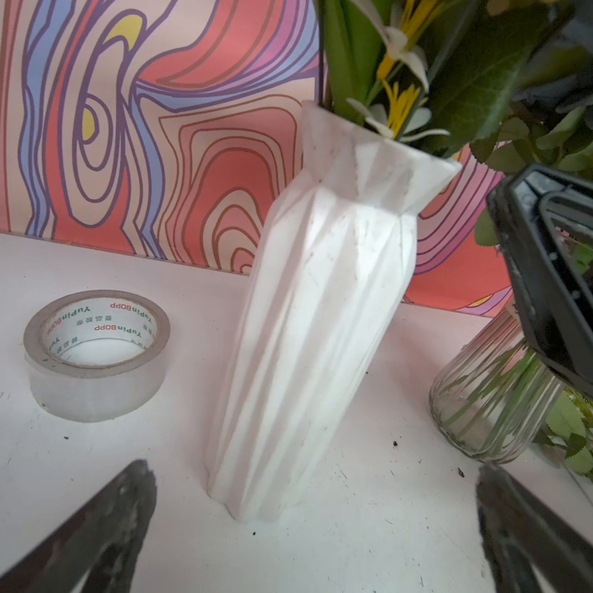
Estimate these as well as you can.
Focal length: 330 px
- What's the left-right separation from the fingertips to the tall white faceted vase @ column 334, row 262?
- Right by 1.1 centimetres
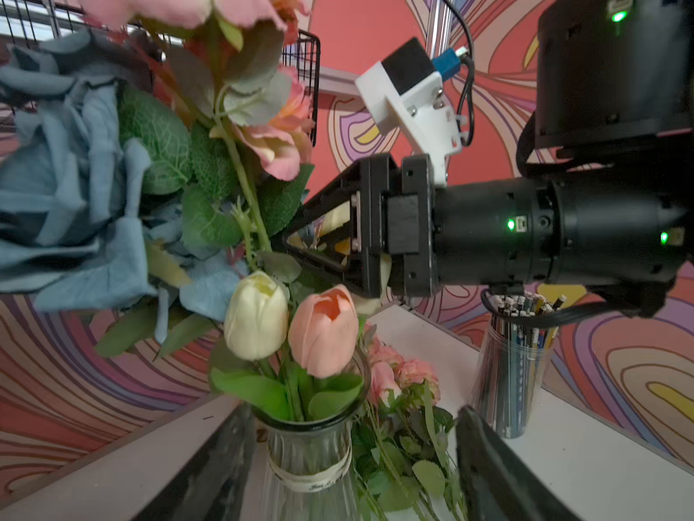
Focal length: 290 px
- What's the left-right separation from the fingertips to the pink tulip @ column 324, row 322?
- Left by 1.2 centimetres
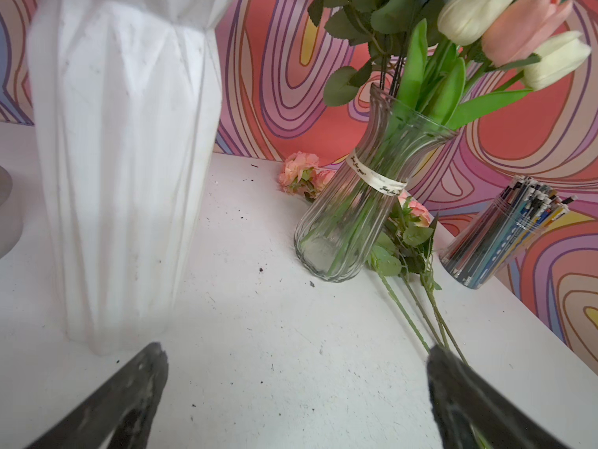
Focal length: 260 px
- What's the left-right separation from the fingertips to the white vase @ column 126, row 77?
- Left by 6.1 centimetres
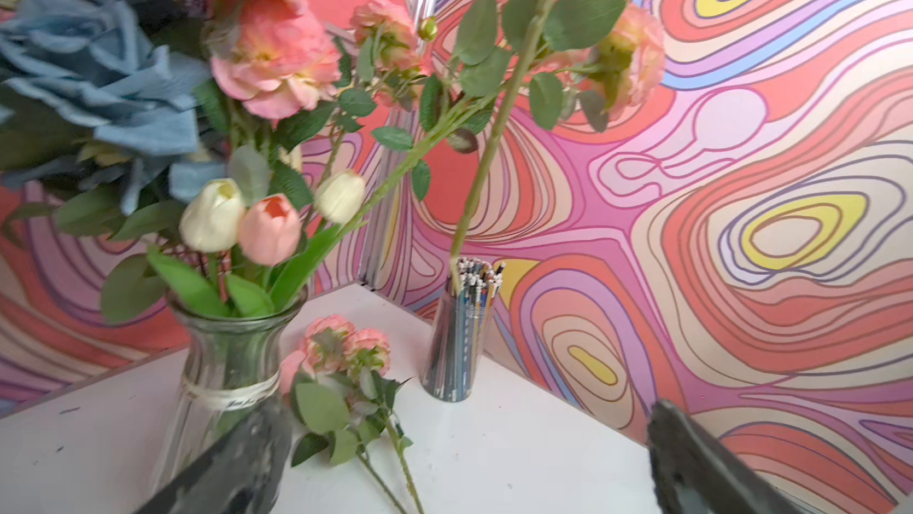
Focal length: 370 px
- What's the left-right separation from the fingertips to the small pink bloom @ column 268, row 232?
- Left by 11.3 centimetres
